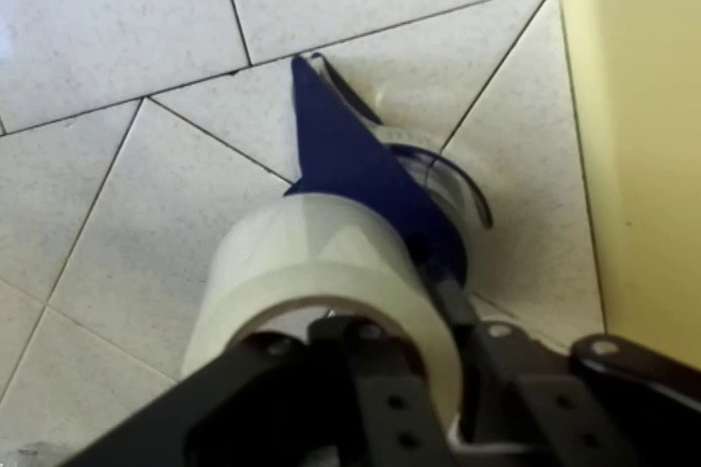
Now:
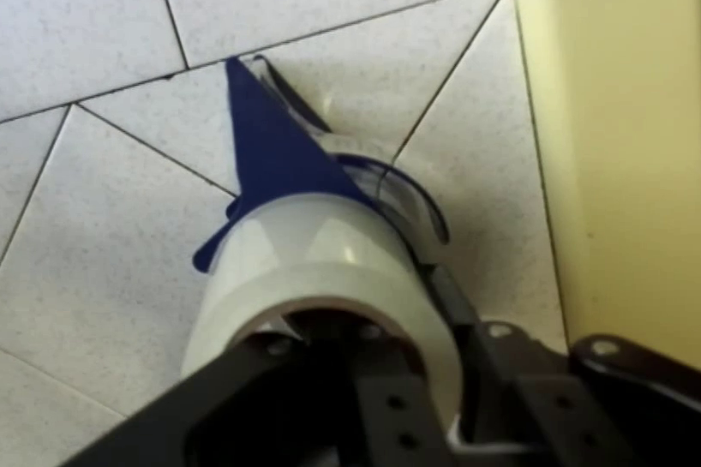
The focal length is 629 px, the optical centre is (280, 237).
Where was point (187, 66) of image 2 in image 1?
[250, 63]
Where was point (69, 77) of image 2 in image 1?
[143, 73]
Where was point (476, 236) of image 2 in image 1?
[517, 224]
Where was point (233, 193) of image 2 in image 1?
[290, 180]
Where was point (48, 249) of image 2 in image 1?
[119, 231]
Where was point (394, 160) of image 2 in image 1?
[442, 151]
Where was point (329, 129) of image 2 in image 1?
[380, 122]
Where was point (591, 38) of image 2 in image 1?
[633, 37]
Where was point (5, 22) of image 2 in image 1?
[87, 23]
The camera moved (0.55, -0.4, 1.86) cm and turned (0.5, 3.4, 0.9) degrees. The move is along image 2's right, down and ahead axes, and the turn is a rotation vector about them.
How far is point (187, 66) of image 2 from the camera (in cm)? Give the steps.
Same point in image 1: (250, 63)
Lens distortion: small
Corrected for the turn = (250, 63) rotated by (-0.5, -3.4, -0.9) degrees = (210, 69)
Shift in x = 210 − 187 = 23 px
Pixels from centre = 210 − 280 = -70 px
Depth = (focal length × move right − pixels from centre × move ahead) / shift = (629 × 0.55 − (-70) × 1.86) / 23 = (345.95 − (-130.2)) / 23 = 476.15 / 23 = 20.7 cm
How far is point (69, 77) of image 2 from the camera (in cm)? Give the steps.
Same point in image 1: (143, 73)
Lens distortion: small
Corrected for the turn = (143, 73) rotated by (-0.5, -3.4, -0.9) degrees = (101, 79)
Shift in x = 101 − 69 = 32 px
Pixels from centre = 101 − 280 = -179 px
Depth = (focal length × move right − pixels from centre × move ahead) / shift = (629 × 0.55 − (-179) × 1.86) / 32 = (345.95 − (-332.94)) / 32 = 678.89 / 32 = 21.2 cm
